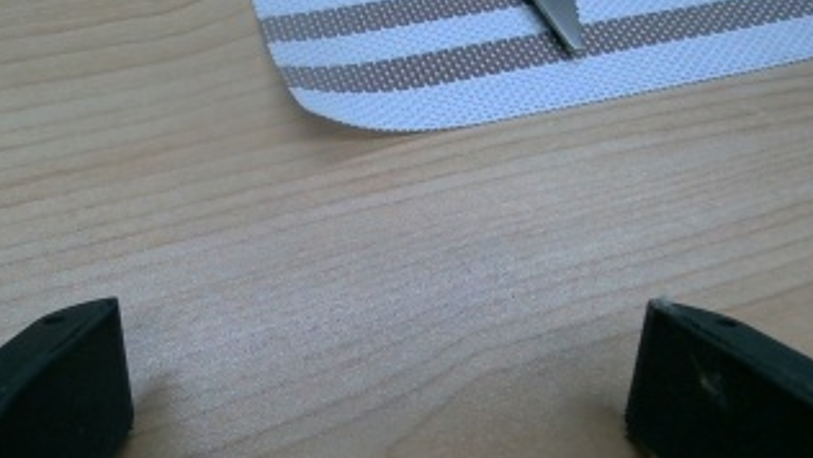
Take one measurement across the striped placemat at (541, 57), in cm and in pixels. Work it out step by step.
Physical size ≈ 13.5 cm
Endpoints: (274, 57), (809, 57)
Size in pixels = 809 − 274 = 535 px
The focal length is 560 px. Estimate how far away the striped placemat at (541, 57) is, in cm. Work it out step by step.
Depth = focal length × physical size / size in pixels = 560 × 13.5 / 535 = 14.1 cm
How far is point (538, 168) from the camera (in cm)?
12.5
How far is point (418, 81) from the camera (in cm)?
13.5
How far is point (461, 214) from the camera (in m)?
0.12
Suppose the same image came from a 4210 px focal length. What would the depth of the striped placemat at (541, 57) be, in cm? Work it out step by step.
Depth = focal length × physical size / size in pixels = 4210 × 13.5 / 535 = 106.2 cm
